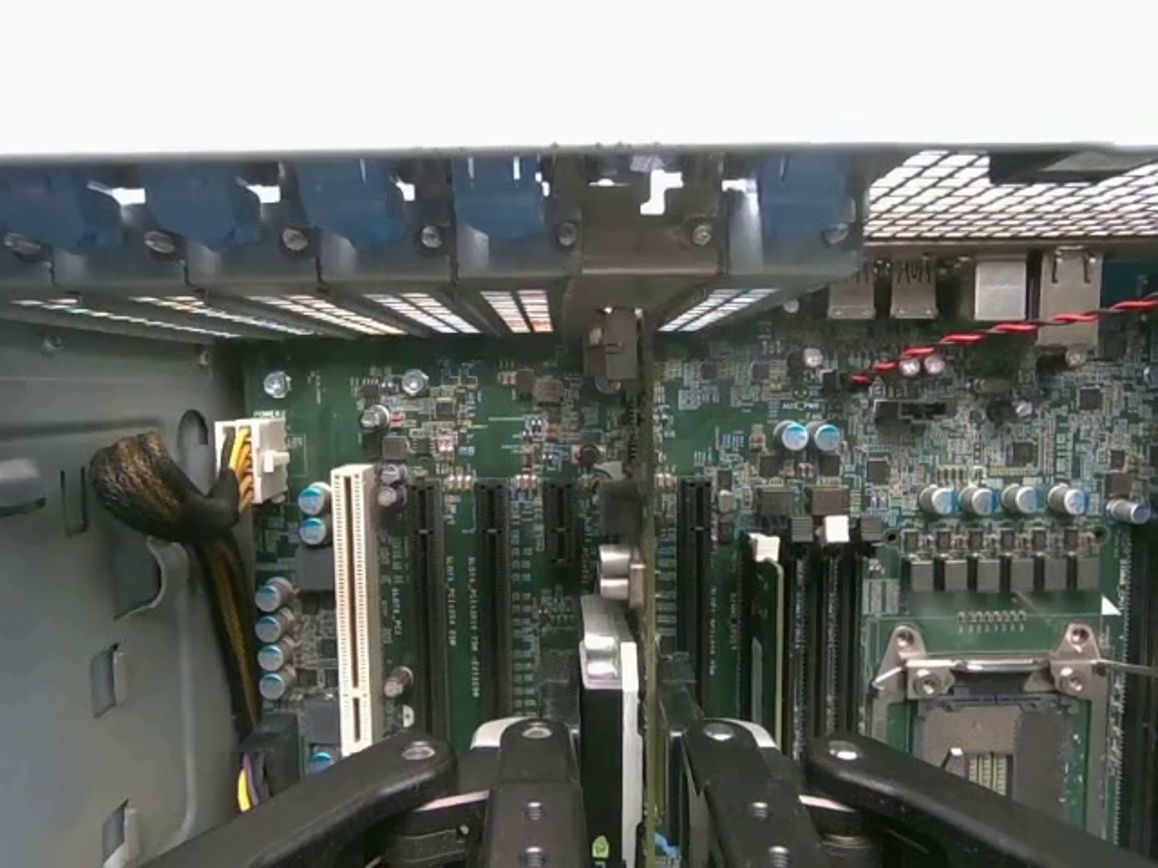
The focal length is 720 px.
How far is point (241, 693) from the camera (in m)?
0.215
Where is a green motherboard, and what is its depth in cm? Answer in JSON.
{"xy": [471, 471], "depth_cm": 21.9}
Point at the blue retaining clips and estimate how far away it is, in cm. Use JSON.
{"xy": [360, 199], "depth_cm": 9.4}
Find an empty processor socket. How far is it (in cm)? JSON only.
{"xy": [987, 706], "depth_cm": 22.4}
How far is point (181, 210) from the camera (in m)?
0.094
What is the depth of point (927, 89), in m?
0.066
